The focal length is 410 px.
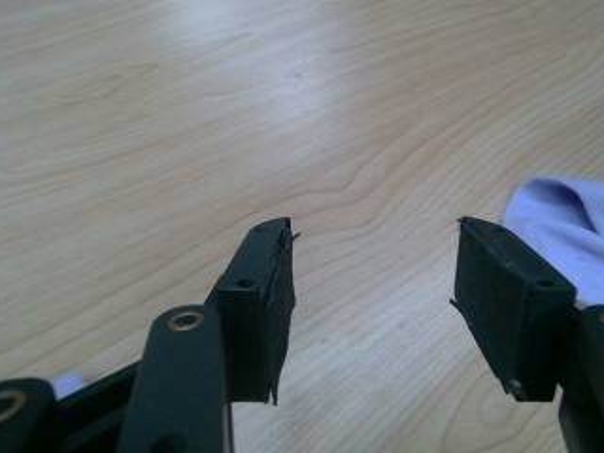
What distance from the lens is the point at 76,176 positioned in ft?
0.727

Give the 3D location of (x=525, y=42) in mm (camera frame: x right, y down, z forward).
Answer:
(167, -138, 292)

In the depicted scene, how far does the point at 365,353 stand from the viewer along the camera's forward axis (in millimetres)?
162

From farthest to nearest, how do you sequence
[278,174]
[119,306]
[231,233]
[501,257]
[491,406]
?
1. [278,174]
2. [231,233]
3. [119,306]
4. [491,406]
5. [501,257]

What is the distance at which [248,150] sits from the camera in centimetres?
23.1

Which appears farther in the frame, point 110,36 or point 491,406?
point 110,36

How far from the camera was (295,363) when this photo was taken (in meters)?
0.160

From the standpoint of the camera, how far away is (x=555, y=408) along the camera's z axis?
14.6cm

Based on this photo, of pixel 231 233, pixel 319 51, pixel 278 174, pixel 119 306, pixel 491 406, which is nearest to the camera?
pixel 491 406

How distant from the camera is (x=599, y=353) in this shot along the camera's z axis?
5.7cm

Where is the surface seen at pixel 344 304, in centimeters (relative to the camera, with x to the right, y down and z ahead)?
(1.8, 3.3, 17.4)

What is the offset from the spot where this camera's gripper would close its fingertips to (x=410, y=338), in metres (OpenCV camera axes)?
(0.026, 0.038, 0.052)

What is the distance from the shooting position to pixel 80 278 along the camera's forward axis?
0.609 ft

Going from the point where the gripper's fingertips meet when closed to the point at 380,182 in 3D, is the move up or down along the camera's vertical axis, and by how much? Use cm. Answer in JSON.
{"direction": "up", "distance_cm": 3.1}

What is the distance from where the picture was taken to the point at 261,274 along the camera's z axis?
7.5 centimetres

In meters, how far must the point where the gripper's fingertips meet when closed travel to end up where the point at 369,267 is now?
0.074

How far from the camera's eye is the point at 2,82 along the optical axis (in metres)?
0.270

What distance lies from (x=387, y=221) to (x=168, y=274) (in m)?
0.104

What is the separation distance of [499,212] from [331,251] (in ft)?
0.293

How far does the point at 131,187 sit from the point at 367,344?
142 millimetres

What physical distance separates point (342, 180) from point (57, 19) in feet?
0.848

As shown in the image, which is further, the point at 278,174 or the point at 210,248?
the point at 278,174

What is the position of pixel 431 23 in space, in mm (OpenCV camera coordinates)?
(100, -157, 309)

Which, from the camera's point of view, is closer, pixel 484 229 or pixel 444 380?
pixel 484 229

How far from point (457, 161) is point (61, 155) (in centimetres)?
21.6

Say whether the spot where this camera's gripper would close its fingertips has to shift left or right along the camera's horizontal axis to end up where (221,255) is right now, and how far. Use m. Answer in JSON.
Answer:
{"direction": "left", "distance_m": 0.054}

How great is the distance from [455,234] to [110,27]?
0.285 m
